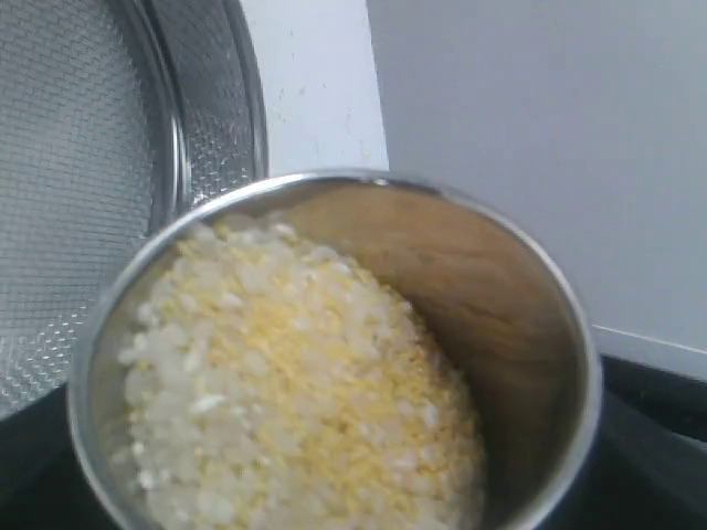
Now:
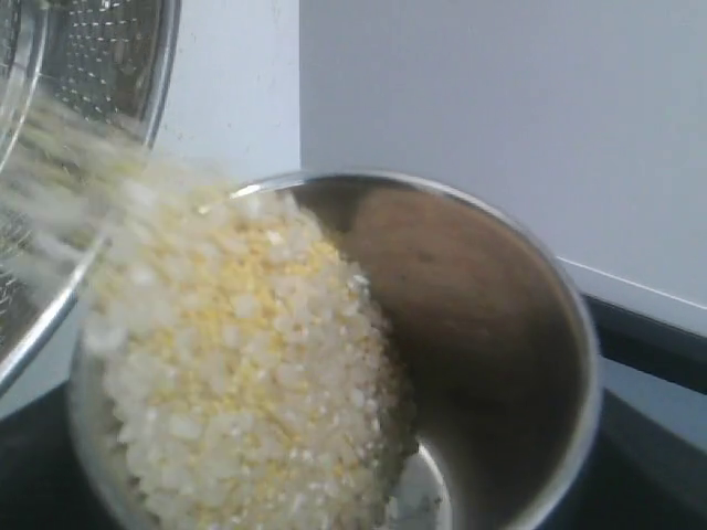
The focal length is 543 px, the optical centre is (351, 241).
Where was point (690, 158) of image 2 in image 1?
out of view
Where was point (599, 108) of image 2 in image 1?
out of view
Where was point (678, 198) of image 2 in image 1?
out of view
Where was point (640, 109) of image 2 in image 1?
out of view
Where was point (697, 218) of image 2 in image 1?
out of view
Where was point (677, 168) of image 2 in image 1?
out of view
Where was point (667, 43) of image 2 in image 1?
out of view
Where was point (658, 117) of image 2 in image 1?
out of view
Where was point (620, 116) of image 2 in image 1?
out of view
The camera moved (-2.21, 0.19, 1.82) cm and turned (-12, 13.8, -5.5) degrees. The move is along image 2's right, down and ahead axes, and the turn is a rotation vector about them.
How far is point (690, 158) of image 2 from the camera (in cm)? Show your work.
Match in image 1: out of view, so can't triangulate
Depth by eye ≈ 69.1 cm
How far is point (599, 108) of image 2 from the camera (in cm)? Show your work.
Match in image 1: out of view, so can't triangulate
Depth by eye ≈ 66.5 cm
